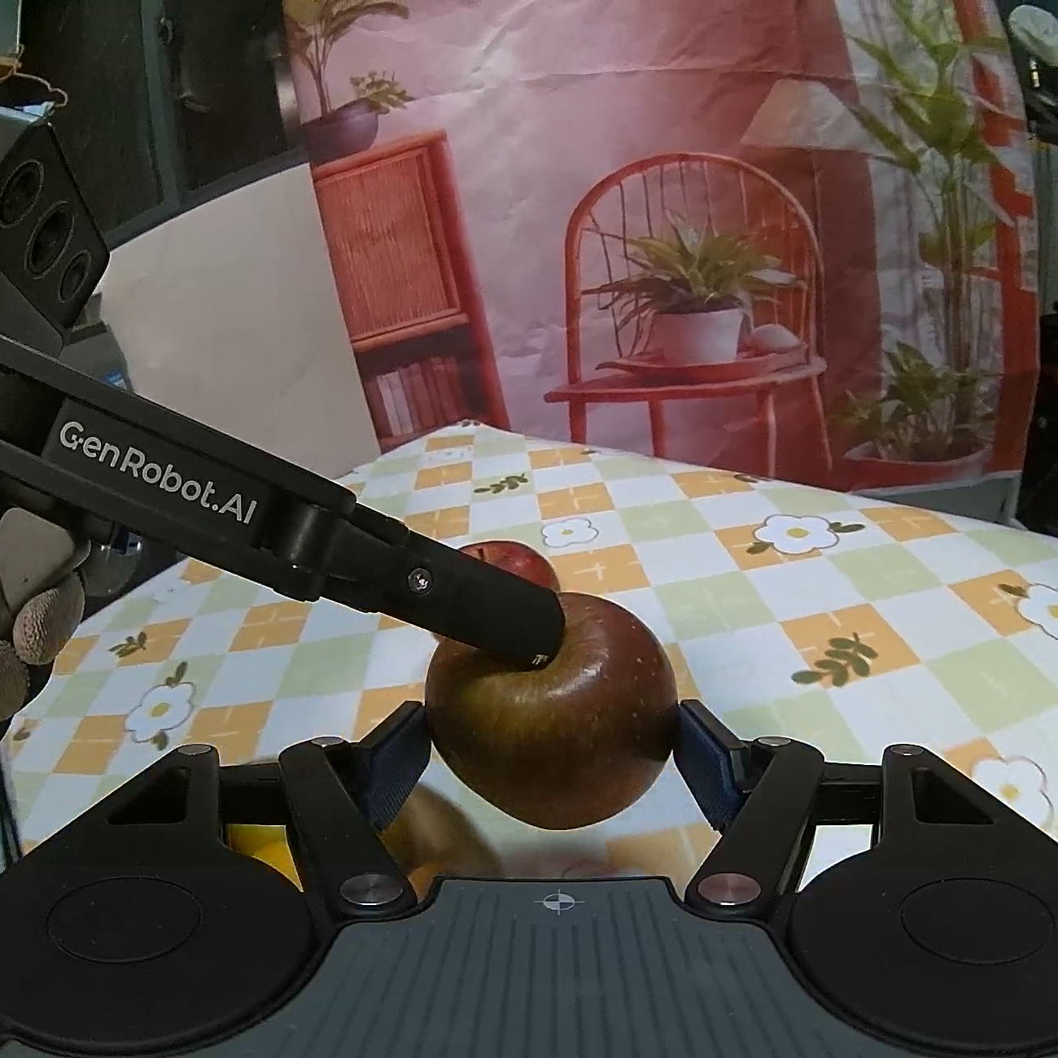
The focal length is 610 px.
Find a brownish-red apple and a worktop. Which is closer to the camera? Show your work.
Brownish-red apple: pixel (552, 721), depth ≈ 12.0 cm
Worktop: pixel (865, 587), depth ≈ 31.4 cm
Depths: 12.0 < 31.4
Answer: brownish-red apple
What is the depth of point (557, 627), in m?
0.125
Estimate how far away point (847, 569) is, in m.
0.334
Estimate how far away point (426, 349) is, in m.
0.861
